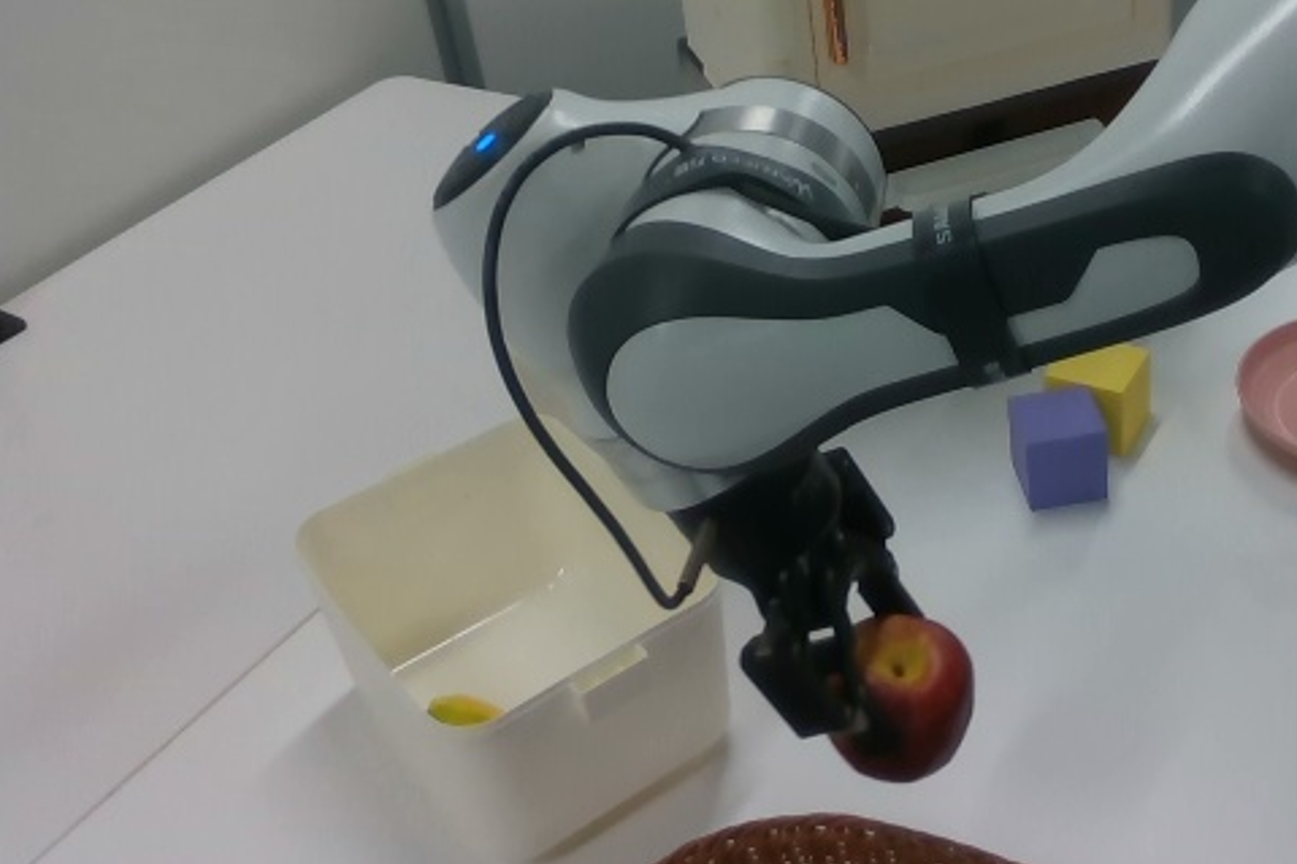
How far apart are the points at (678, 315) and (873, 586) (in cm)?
33.0
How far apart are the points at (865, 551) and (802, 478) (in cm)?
8.7
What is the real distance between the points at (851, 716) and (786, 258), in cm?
28.7
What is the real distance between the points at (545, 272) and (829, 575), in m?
0.21
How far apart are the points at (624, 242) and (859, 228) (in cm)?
9.7
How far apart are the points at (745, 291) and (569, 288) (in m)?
0.13
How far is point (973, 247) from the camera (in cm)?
54.3
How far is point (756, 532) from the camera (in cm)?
73.4
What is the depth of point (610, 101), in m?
0.66
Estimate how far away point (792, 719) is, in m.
0.75
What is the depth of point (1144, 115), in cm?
55.1
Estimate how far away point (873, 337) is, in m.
0.56
